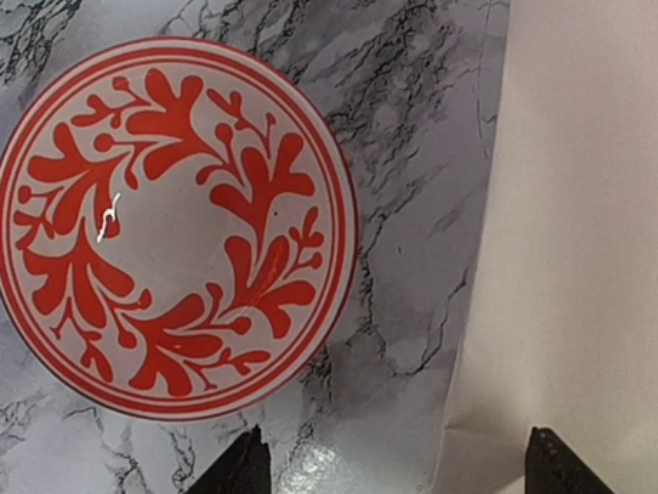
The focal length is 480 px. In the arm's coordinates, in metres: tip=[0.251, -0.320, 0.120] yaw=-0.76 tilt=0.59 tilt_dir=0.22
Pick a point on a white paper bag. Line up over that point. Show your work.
White paper bag: pixel (632, 318)
Where the gripper would land: (305, 345)
Offset right in the picture ≈ 0.052 m
Offset up in the picture ≈ 0.028 m
Picture right, in the arm's axes = (cos(yaw), sin(yaw)) = (cos(-0.76), sin(-0.76)) = (0.725, -0.689)
Picture up, in the arm's axes = (-sin(yaw), cos(yaw)) = (0.689, 0.725)
Move = offset right * picture right + offset up * picture up = 0.052 * (0.725, -0.689) + 0.028 * (0.689, 0.725) = (0.057, -0.016) m
Target = tip + move = (0.251, -0.320) + (0.057, -0.016) = (0.308, -0.336) m
Length of the move = sqrt(0.057^2 + (-0.016)^2) = 0.059 m
Lined up before the move (within 0.02 m)? 0.059 >= 0.02, so no
